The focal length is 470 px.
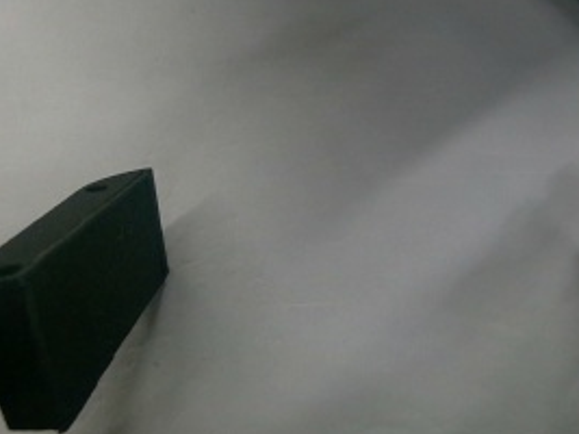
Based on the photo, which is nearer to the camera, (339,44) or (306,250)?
(306,250)

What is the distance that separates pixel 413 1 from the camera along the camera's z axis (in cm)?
12.6

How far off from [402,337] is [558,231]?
43mm

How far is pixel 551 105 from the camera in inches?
4.32

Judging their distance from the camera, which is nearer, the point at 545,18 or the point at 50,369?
the point at 50,369

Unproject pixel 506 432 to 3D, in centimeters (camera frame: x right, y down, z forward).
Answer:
(4.0, 4.0, 8.4)

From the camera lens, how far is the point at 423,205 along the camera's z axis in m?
0.103

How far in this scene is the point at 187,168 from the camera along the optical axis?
0.369 feet

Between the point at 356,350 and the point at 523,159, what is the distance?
59mm

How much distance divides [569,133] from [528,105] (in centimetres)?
1.2

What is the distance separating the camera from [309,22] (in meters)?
0.126

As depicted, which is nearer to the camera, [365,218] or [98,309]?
[98,309]

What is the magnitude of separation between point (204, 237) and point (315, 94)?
44 millimetres

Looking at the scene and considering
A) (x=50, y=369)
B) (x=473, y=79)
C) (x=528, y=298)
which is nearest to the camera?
(x=50, y=369)

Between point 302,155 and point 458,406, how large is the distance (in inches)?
2.48

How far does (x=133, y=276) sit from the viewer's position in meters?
0.083

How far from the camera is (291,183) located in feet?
0.355

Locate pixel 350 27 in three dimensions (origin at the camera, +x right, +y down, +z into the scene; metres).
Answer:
(0.017, -0.051, 0.124)

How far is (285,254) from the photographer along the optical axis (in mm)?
102

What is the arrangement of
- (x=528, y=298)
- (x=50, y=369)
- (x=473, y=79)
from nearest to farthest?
1. (x=50, y=369)
2. (x=528, y=298)
3. (x=473, y=79)

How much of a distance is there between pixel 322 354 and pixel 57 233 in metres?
0.051

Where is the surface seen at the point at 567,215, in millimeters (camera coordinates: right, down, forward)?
(63, 0, 99)

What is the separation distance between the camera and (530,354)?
8.9 centimetres
